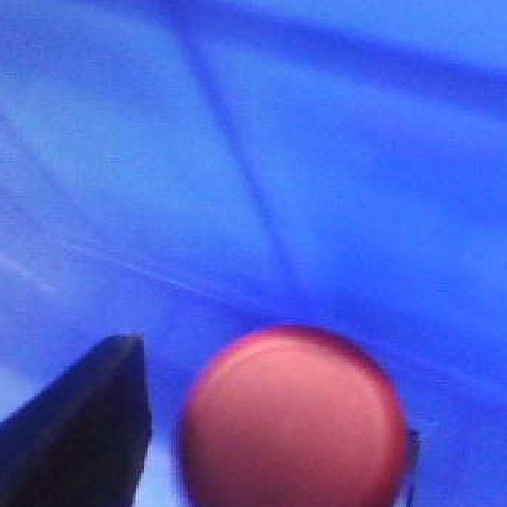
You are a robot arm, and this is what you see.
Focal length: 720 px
For the fingertips to meet the red button, what sideways, vertical and forward/back shift is required? Answer in millimeters.
Answer: 8 mm left, then 5 mm down, then 6 mm back.
